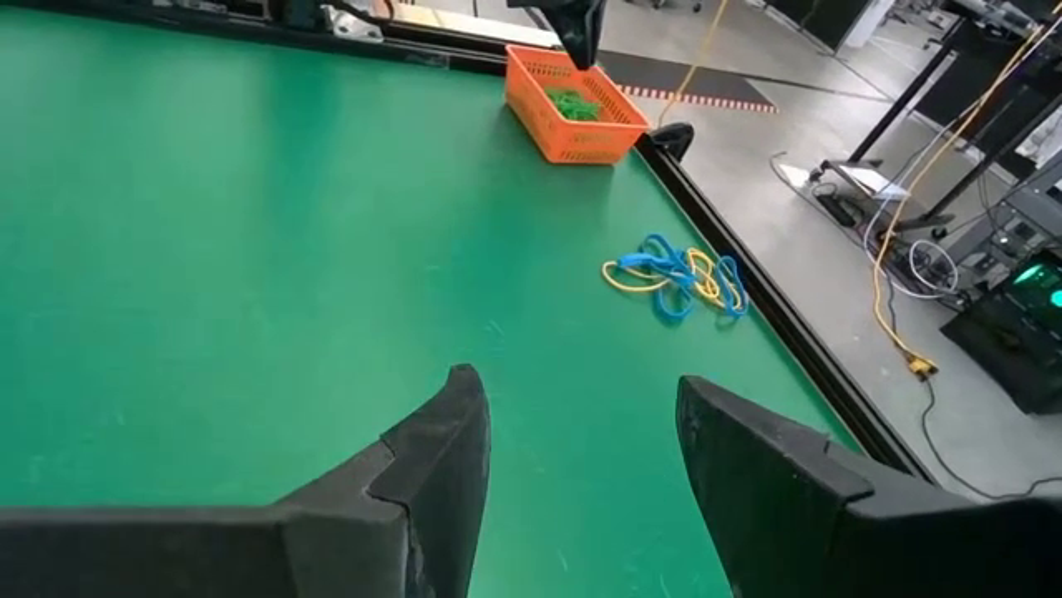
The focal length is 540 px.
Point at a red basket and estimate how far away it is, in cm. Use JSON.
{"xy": [576, 142], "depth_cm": 53.7}
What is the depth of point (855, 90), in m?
4.31
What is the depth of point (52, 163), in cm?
35.4
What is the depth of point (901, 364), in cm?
200.4
